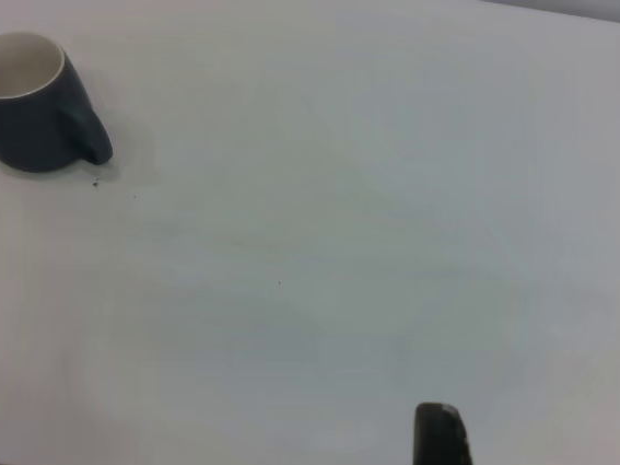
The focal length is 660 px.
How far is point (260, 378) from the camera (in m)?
0.495
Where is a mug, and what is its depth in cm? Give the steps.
Pixel: (43, 123)
Endpoints: (49, 39), (49, 170)
Size in the image = 170 − 39 = 131 px
True size ≈ 10.6 cm
Distance from the camera = focal length × true size / size in the image = 660 × 10.6 / 131 = 53.4 cm
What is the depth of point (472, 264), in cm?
55.8
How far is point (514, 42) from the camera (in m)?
0.705
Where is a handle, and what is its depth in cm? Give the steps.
Pixel: (81, 126)
Endpoints: (68, 107), (105, 163)
Size in the image = √((105 − 68)² + (163 − 107)²) = 67 px
True size ≈ 5.7 cm
Distance from the camera = focal length × true size / size in the image = 660 × 5.7 / 67 = 56.1 cm
